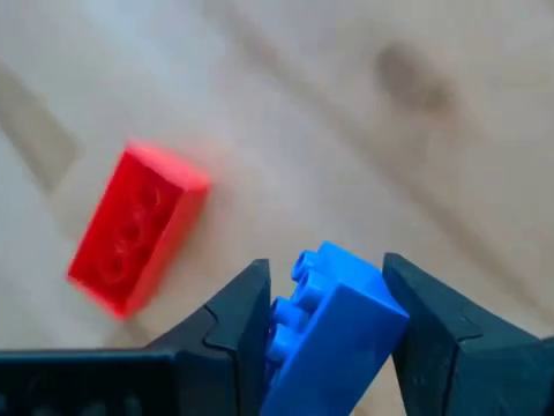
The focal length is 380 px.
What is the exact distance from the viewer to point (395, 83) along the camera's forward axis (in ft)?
0.46

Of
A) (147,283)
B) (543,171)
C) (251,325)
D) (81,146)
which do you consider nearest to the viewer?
(251,325)

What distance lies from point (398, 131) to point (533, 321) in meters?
0.09

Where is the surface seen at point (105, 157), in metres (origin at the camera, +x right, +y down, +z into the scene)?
(-0.080, -0.023, 0.176)

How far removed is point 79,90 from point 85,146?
0.03 meters

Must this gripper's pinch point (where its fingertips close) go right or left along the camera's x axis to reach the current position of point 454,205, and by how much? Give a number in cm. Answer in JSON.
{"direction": "right", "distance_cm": 5.3}

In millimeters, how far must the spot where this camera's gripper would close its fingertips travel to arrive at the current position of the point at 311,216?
46

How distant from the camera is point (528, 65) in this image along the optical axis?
0.13 m

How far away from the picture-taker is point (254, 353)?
0.08 m

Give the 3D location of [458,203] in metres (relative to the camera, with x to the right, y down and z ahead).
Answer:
(0.068, -0.002, 0.137)

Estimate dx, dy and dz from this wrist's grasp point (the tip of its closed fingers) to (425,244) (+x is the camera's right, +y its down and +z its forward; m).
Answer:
(0.043, -0.005, 0.033)

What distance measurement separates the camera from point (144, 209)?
145 millimetres

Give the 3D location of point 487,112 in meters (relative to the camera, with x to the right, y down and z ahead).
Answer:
(0.076, -0.035, 0.133)

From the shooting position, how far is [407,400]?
7.8 centimetres

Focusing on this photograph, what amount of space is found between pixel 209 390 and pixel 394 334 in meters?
0.04

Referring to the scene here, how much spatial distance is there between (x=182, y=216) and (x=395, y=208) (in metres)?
0.08

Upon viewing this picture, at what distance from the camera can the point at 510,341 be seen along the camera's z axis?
0.06m

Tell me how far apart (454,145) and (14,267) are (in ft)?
0.70

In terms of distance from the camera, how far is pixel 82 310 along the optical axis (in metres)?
0.18

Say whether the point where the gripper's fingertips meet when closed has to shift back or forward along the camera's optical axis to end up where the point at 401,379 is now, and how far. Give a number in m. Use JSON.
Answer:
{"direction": "back", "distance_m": 0.028}

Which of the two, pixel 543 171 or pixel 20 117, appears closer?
pixel 543 171

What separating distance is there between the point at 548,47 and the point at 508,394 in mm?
130

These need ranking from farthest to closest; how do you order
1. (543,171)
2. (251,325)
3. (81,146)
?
1. (81,146)
2. (543,171)
3. (251,325)

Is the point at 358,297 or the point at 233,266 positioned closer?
the point at 358,297

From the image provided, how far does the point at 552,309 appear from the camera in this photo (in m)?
0.13

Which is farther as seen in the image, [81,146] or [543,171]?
[81,146]

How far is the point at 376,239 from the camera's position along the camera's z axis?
14.6 cm
